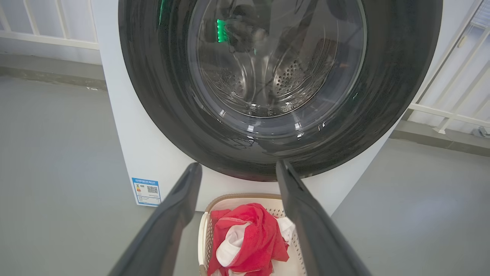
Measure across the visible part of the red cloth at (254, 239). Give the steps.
Real size ≈ 14.9 cm
Opposite edges: (213, 239), (283, 239)
Size in pixels = 283 - 213 = 70 px
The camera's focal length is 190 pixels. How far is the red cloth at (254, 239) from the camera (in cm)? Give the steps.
Depth = focal length × real size / size in pixels = 190 × 14.9 / 70 = 40.4 cm
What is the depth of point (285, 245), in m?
0.412
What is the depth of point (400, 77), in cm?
28.9
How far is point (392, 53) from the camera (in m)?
0.277
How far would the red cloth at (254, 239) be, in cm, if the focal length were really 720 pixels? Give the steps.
Depth = focal length × real size / size in pixels = 720 × 14.9 / 70 = 153.3 cm
